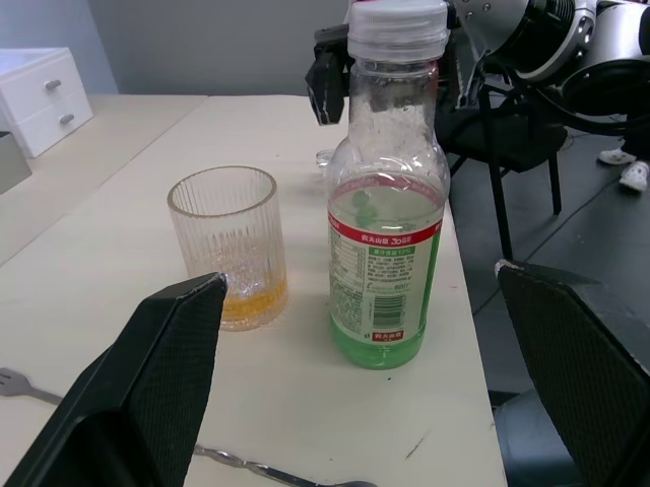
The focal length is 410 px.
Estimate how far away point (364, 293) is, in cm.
22.5
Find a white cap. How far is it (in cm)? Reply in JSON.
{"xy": [391, 30], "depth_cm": 15.7}
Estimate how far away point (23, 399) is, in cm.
24.5
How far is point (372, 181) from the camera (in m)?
0.19
